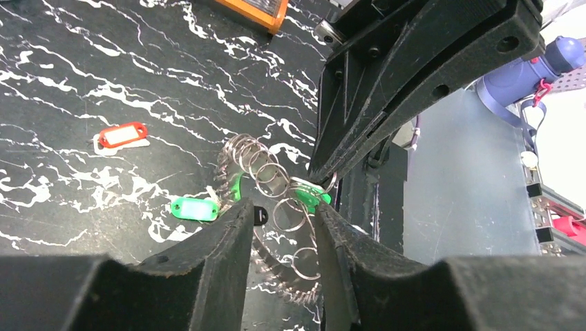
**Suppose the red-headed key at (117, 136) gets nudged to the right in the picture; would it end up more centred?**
yes

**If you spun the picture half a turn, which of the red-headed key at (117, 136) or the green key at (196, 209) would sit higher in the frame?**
the green key

